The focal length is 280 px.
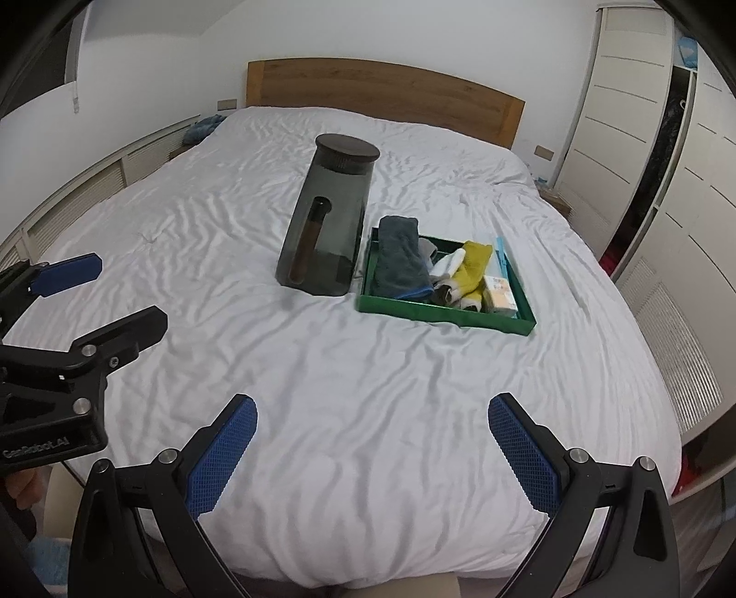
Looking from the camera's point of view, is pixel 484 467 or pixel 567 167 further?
pixel 567 167

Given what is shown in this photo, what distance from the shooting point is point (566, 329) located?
471mm

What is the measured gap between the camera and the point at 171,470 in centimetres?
6.2

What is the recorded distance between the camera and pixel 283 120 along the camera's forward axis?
3.856ft

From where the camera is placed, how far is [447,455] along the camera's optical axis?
0.297 m

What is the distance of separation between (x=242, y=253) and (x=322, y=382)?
11.99 inches

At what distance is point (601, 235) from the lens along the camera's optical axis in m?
1.299

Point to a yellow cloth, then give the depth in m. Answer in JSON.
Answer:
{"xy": [474, 265], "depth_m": 0.508}

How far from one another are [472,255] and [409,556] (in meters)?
0.498

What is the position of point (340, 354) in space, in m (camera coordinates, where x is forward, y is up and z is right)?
(0.374, -0.053, -0.035)

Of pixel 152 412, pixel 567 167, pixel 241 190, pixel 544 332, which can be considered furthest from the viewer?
pixel 567 167

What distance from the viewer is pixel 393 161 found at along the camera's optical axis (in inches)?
40.30

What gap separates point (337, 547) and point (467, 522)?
0.468 feet

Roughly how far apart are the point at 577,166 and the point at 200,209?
228.3 cm

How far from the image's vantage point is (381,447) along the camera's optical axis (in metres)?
0.296

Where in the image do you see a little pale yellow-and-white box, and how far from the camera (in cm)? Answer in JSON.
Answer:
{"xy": [499, 295], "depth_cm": 45.8}

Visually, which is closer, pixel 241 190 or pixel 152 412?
pixel 152 412

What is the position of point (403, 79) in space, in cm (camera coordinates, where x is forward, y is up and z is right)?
(133.7, 145.2, 22.6)

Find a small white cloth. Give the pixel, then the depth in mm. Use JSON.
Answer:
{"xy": [449, 265], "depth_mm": 491}

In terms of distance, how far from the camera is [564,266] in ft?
2.072
